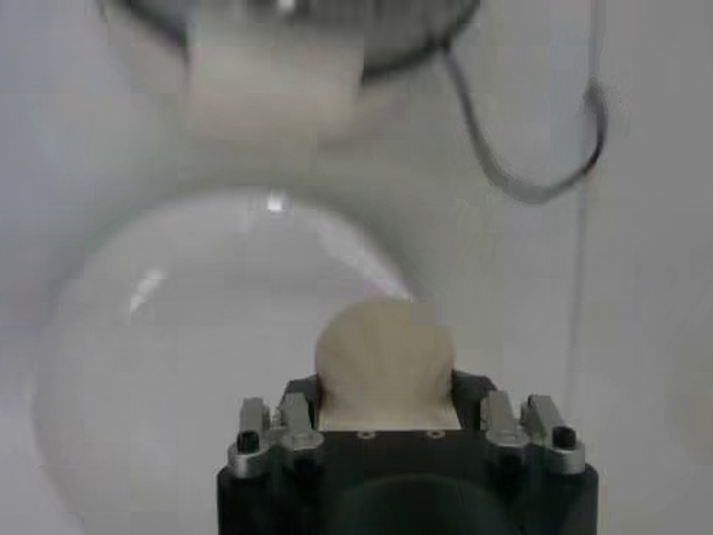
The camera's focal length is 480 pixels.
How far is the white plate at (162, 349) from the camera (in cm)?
37.1
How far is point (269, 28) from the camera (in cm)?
22.5
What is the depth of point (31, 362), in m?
0.365
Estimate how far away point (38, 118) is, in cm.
37.2
